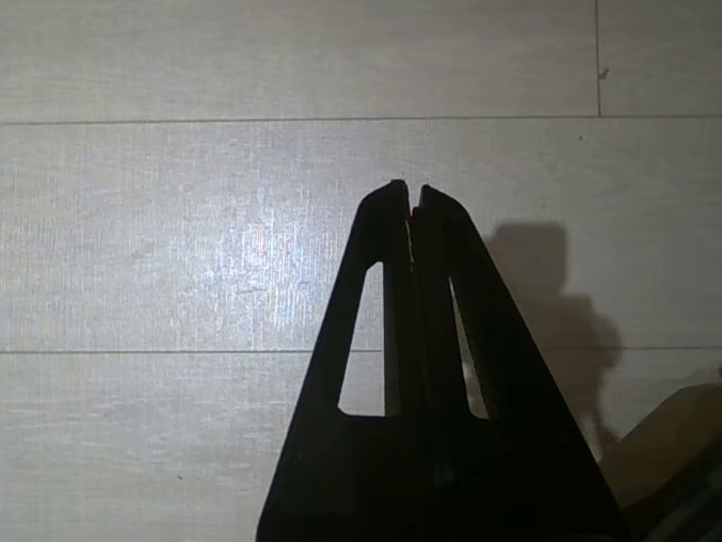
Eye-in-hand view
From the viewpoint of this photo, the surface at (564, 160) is 587 mm away.
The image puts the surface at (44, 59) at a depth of 586 mm.
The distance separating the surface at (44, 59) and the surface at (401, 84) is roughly 310 mm.
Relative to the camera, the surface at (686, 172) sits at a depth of 586 mm.
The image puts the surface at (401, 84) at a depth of 586 mm.
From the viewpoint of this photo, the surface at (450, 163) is 587 mm away.
